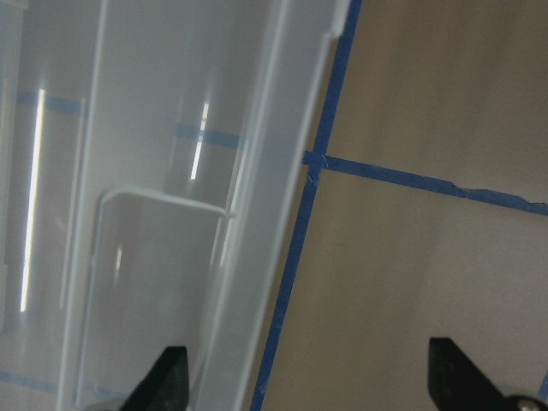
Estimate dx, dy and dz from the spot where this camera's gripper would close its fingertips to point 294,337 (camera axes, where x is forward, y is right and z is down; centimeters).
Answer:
(16.6, 0.2, 5.1)

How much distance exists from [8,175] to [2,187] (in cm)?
1.0

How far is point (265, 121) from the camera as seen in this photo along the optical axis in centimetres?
28.2

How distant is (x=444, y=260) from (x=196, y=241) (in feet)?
0.633

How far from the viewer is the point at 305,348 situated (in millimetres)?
328

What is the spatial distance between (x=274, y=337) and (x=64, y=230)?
0.186 metres

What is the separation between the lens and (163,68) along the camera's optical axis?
0.899ft

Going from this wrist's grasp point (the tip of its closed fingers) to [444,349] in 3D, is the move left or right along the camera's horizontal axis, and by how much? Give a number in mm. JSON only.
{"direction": "right", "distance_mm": 45}

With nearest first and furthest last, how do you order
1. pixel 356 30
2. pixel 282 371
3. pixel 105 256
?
pixel 356 30, pixel 105 256, pixel 282 371

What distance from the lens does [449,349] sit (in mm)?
133

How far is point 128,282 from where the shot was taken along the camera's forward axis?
31.4 cm

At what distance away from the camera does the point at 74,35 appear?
269mm

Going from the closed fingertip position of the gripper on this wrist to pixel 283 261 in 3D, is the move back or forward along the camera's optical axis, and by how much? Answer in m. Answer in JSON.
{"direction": "forward", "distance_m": 0.149}

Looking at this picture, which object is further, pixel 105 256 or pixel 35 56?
pixel 105 256

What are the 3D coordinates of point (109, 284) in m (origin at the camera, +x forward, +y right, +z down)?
(0.315, -0.135, 0.065)

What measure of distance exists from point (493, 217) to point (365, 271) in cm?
10.4

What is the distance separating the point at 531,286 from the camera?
1.022 feet

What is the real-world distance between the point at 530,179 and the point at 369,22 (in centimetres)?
16.4

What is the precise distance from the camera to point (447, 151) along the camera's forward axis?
11.26 inches

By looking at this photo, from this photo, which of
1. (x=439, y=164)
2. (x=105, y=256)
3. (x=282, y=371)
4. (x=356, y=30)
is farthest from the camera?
(x=282, y=371)

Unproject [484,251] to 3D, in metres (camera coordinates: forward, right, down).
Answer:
(0.305, 0.158, 0.037)

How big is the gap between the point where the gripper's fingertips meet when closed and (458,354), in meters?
0.058

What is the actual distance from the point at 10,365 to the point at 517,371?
42.9 centimetres

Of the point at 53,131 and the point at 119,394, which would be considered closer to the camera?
the point at 53,131

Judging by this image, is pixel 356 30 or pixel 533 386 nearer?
pixel 356 30

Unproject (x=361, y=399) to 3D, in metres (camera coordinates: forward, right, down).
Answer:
(0.340, 0.071, 0.169)

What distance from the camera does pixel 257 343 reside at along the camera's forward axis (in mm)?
328
